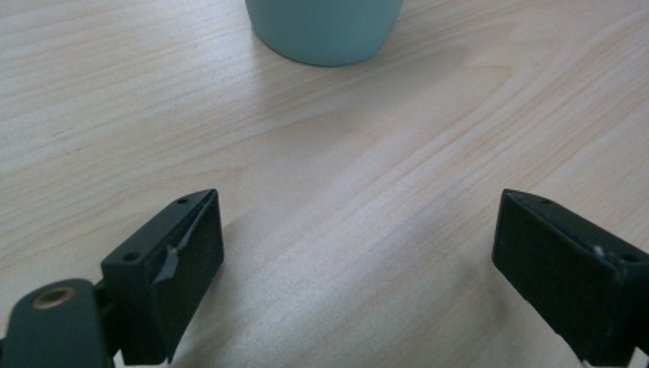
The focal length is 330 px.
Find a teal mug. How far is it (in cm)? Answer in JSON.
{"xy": [325, 32], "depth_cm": 13.2}
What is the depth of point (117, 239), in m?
0.104
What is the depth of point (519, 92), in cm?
15.2
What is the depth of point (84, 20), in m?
0.152
